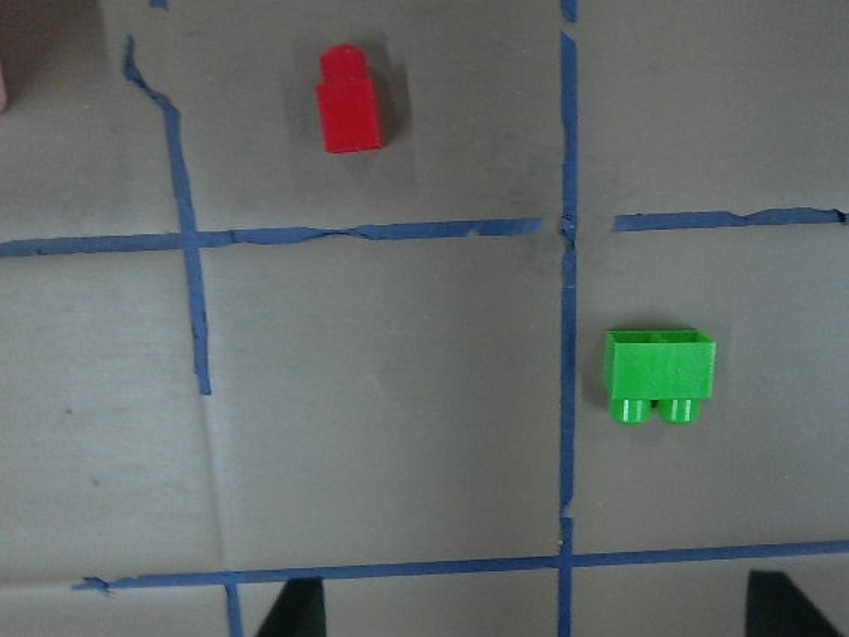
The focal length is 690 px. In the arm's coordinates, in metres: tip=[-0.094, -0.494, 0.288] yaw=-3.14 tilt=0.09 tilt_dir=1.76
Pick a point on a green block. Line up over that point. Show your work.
Green block: at (654, 369)
Spot straight below the gripper: (491, 338)
Gap right in the image ≈ 0.099 m
Gap up in the image ≈ -0.016 m
Image right, in the arm's axes = (cos(yaw), sin(yaw)) = (cos(-3.14), sin(-3.14)) = (-1.000, -0.002)
Image up, in the arm's axes = (-sin(yaw), cos(yaw)) = (0.002, -1.000)
Move = gap right × image right + gap up × image up = 0.099 × (-1.000, -0.002) + (-0.016) × (0.002, -1.000) = (-0.099, 0.016) m
Target = tip + move = (-0.094, -0.494) + (-0.099, 0.016) = (-0.193, -0.478) m
Distance to move = √((-0.099)² + 0.016²) = 0.100 m
Already lined up (within 0.02 m)? 0.100 ≥ 0.02, so no
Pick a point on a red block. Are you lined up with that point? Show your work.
Red block: at (346, 90)
Spot straight below the gripper: (491, 338)
Gap right in the image ≈ -0.079 m
Gap up in the image ≈ 0.150 m
Image right, in the arm's axes = (cos(yaw), sin(yaw)) = (cos(-3.14), sin(-3.14)) = (-1.000, -0.002)
Image up, in the arm's axes = (-sin(yaw), cos(yaw)) = (0.002, -1.000)
Move = gap right × image right + gap up × image up = -0.079 × (-1.000, -0.002) + 0.150 × (0.002, -1.000) = (0.079, -0.150) m
Target = tip + move = (-0.094, -0.494) + (0.079, -0.150) = (-0.015, -0.644) m
Distance to move = √(0.079² + (-0.150)²) = 0.170 m
Lined up (within 0.02 m)? 0.170 ≥ 0.02, so no
